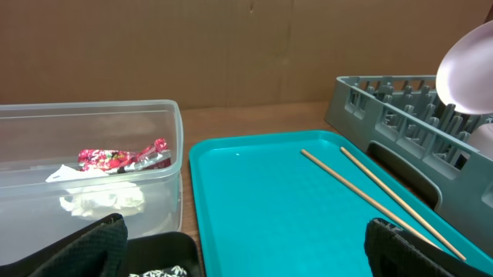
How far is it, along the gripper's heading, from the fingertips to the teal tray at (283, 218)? Approx. 6.8 inches
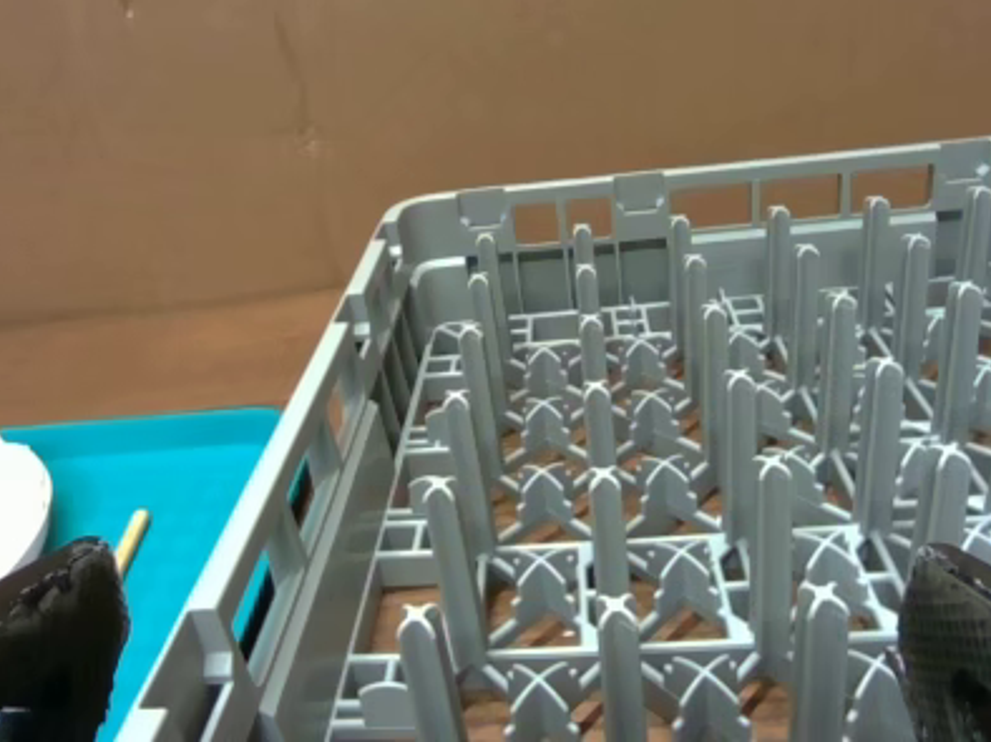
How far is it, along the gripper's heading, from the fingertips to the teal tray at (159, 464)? Approx. 11.6 inches
